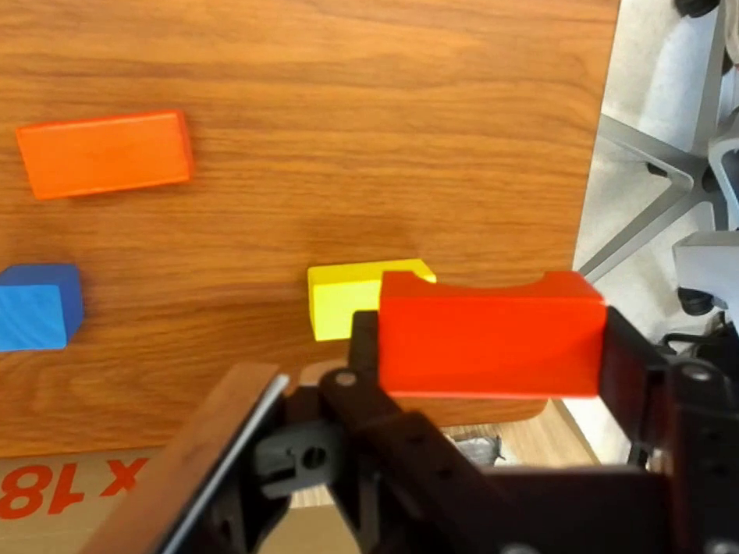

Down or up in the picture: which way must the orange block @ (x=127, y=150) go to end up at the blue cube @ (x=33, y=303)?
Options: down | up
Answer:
down
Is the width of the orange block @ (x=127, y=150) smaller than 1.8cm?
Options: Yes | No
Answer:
No
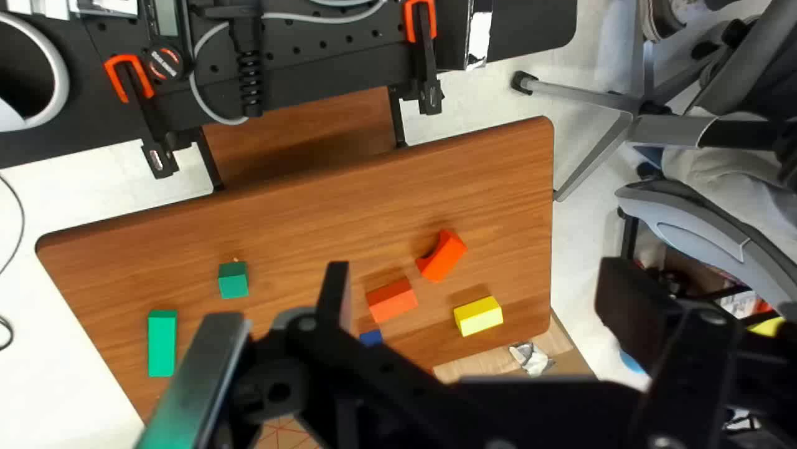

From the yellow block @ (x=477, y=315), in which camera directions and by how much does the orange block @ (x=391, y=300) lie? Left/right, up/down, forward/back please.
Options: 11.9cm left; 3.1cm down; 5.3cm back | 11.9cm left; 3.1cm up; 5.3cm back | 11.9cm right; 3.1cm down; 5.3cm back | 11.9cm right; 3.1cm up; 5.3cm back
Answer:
11.9cm left; 3.1cm up; 5.3cm back
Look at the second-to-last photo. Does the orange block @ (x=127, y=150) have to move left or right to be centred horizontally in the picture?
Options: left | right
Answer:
right
